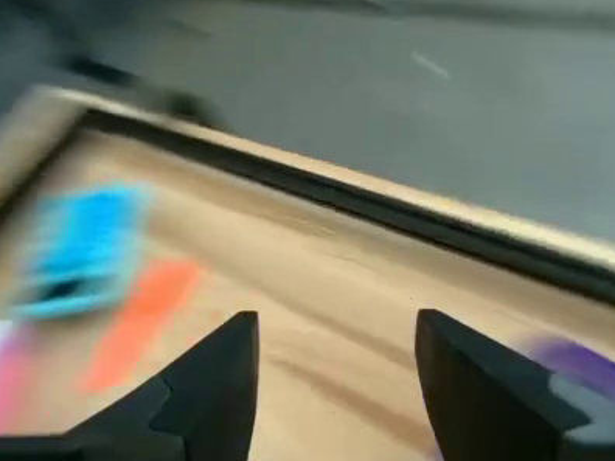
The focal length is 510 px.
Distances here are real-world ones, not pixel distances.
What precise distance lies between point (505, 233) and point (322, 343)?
0.523 feet

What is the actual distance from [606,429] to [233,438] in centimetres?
5.2

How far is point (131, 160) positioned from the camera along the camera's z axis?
0.579 m

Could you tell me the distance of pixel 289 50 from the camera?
6.658 feet

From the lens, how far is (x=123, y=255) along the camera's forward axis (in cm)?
48.2

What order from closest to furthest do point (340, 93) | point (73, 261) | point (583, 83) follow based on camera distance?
point (73, 261) → point (583, 83) → point (340, 93)

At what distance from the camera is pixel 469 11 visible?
177.1 centimetres

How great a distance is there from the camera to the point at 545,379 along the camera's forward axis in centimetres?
7.2

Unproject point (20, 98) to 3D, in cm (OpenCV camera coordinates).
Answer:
(-154.4, -71.0, 265.9)

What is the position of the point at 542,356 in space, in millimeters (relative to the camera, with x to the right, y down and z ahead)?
(146, 78, 311)

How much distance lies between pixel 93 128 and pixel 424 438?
53.6 cm

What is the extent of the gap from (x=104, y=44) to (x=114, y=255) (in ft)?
8.179

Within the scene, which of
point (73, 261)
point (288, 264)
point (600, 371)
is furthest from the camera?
point (73, 261)

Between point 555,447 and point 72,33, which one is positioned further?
point 72,33

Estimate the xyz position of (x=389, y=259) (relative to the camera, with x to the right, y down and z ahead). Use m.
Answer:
(0.064, 0.024, 0.398)

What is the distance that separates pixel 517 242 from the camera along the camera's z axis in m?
0.366

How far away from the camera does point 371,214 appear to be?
1.384ft

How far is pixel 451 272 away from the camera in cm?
37.6

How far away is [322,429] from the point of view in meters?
0.343

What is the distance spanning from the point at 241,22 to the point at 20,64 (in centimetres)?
136.3

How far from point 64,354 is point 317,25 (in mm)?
1881

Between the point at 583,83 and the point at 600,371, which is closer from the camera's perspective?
the point at 600,371

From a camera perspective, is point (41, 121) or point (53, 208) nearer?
point (53, 208)
